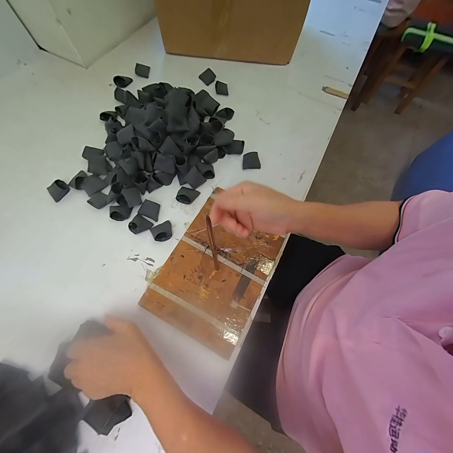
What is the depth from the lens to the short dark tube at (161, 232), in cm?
39.2
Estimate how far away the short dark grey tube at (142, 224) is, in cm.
39.5
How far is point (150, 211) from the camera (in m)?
0.399
